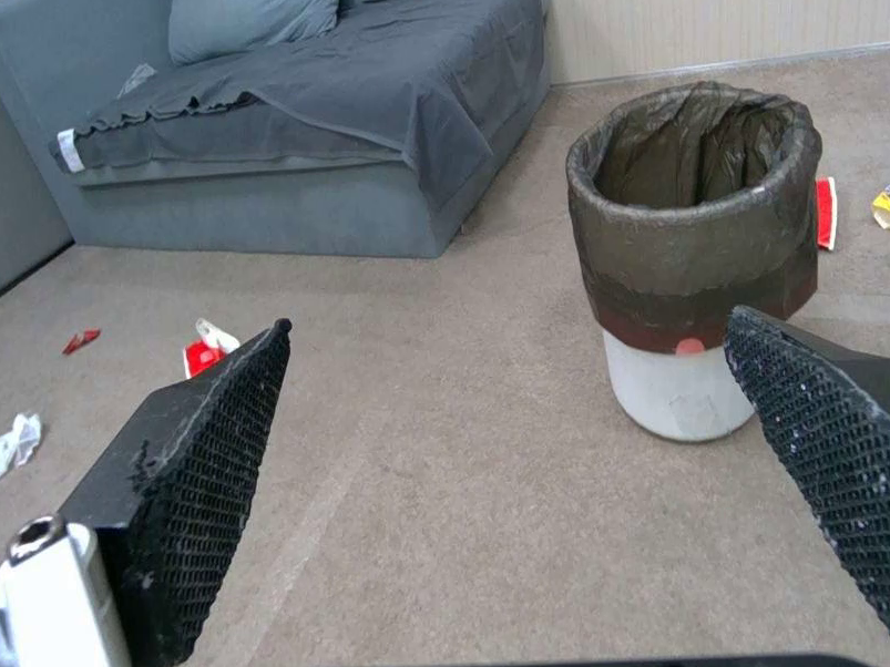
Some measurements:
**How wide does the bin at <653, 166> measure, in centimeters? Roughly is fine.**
Roughly 25 cm.

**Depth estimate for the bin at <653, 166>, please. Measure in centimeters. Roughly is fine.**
Roughly 76 cm.

